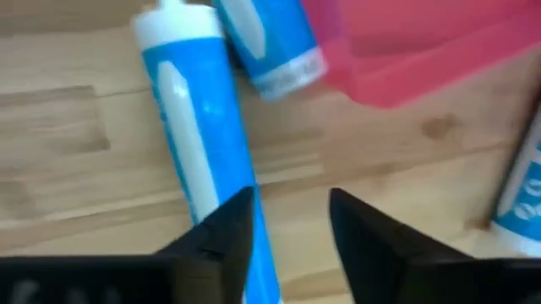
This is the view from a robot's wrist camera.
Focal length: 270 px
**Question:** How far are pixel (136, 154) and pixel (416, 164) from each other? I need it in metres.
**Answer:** It comes to 0.240 metres.

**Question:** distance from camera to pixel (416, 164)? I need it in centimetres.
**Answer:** The camera is 25.3 centimetres from pixel (416, 164).

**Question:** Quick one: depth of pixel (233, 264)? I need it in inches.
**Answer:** The depth is 2.8 inches.

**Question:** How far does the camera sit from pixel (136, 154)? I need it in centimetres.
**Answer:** Roughly 20.1 centimetres.

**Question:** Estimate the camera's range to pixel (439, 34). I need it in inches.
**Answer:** Close to 8.7 inches.

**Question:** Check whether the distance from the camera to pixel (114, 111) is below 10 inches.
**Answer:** yes

